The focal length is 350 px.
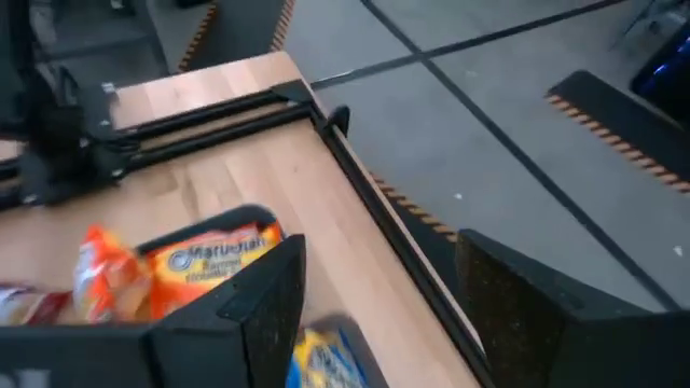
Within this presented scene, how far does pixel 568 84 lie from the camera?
2328 mm

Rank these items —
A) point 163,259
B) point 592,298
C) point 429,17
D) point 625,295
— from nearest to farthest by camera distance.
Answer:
point 592,298, point 163,259, point 625,295, point 429,17

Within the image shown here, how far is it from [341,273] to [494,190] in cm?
149.5

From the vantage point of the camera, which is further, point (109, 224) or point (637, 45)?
point (637, 45)

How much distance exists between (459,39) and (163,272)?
2700mm

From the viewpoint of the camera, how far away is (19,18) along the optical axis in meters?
0.377

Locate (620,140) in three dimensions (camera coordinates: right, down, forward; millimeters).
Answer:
(1647, -325, 2063)

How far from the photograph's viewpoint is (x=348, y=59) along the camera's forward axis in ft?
7.401

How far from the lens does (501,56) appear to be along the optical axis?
96.45 inches

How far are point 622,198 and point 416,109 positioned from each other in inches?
46.65

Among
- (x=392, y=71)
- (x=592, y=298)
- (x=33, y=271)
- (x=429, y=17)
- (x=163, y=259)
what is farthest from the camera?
(x=429, y=17)

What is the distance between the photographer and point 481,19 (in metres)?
2.719

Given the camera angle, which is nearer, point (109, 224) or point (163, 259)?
point (163, 259)

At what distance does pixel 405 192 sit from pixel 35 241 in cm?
142.7

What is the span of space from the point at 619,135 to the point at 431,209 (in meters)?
1.392

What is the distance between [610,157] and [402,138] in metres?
1.215

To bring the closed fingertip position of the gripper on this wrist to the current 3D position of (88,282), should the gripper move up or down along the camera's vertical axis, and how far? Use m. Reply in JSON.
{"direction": "down", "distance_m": 0.056}

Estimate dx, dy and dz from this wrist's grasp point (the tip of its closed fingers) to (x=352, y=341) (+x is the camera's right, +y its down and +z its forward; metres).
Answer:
(-0.004, 0.134, 0.252)

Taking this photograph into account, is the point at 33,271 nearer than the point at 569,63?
Yes

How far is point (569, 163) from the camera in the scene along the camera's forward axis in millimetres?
1914

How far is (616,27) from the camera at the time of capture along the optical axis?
284.3cm

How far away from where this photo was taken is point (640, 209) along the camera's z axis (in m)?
1.776

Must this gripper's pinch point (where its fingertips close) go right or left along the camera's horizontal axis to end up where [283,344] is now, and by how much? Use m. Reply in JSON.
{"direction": "left", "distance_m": 0.025}

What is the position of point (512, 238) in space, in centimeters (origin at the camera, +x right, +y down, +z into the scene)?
(77.4, 20.4, 160.5)

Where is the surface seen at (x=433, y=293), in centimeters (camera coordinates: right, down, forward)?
(11.8, 13.2, 46.2)

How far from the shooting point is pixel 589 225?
1687mm

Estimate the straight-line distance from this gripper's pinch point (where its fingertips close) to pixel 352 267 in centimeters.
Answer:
38.1
